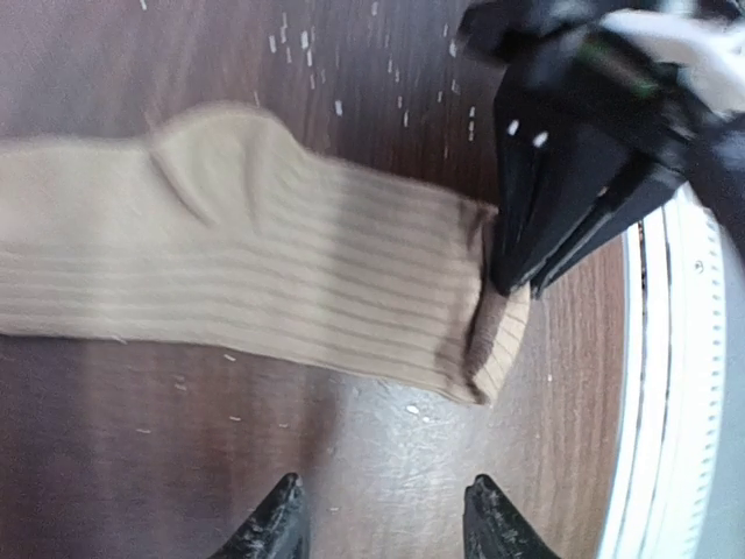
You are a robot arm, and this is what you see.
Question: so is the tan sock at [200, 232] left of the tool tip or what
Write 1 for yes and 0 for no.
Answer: 1

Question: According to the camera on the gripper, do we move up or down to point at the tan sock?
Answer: Up.

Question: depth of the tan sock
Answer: 13.4 centimeters.

